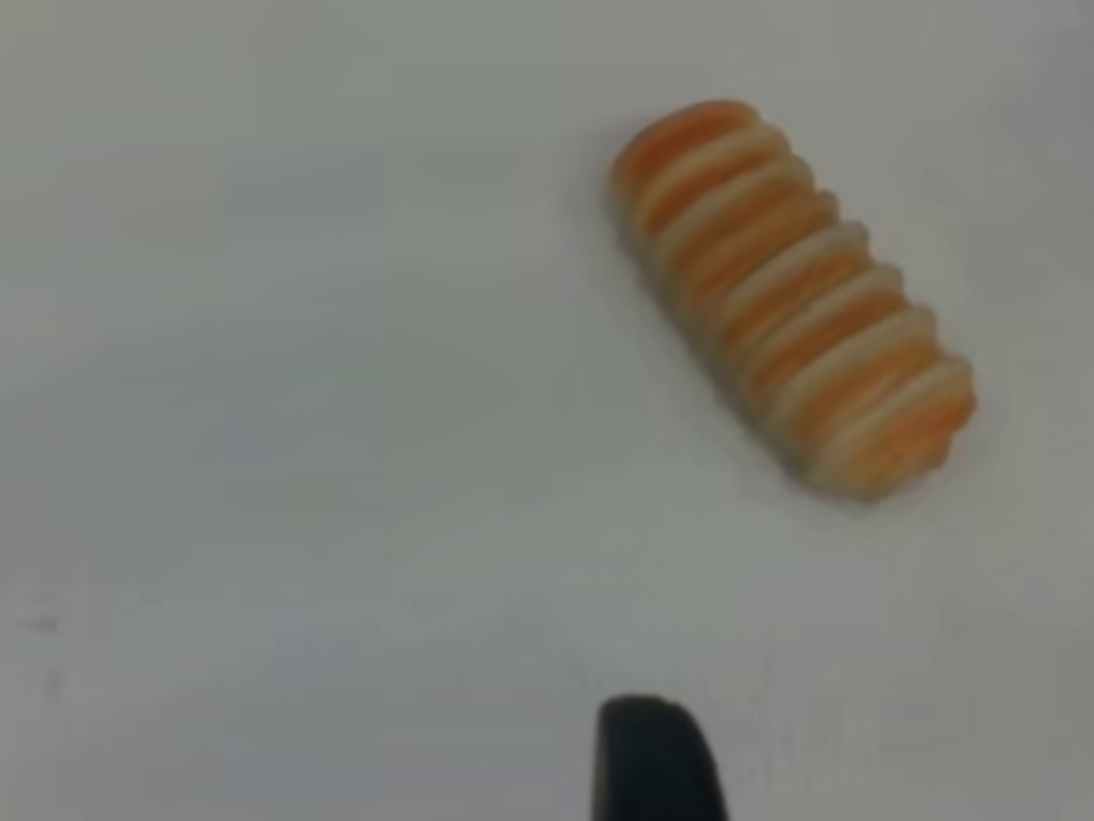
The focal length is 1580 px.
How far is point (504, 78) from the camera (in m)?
0.58
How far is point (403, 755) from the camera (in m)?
0.48
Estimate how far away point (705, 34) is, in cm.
58.7
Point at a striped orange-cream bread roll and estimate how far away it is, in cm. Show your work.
Position in the image: (798, 295)
Edge pixels: (649, 128), (922, 475)
Size in the image = sqrt((922 - 649)**2 + (475 - 128)**2) = 442 px
True size ~ 14.6 cm
Distance = focal length * true size / size in the image = 1580 * 14.6 / 442 = 52.2 cm
